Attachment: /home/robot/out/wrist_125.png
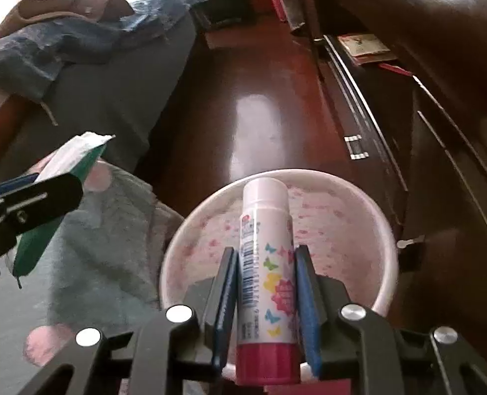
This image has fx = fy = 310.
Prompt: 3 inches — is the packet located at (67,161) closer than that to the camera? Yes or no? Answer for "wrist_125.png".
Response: no

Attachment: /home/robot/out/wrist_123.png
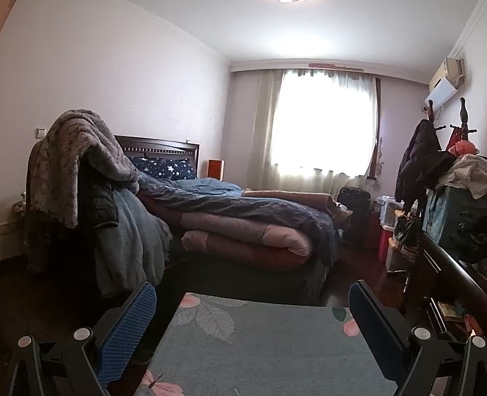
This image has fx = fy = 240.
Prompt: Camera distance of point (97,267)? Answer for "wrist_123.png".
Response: 26.2 inches

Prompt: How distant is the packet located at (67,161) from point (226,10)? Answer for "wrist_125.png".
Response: 104.9 inches

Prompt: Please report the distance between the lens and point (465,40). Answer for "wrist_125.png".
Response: 4.3 inches

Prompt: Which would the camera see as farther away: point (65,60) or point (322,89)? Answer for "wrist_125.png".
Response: point (322,89)

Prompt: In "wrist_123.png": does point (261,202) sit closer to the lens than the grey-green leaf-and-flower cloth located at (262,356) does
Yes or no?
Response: no

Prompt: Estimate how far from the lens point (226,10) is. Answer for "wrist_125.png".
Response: 89.7 inches

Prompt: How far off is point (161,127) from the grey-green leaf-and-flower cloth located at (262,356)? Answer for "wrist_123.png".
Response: 109.4 inches

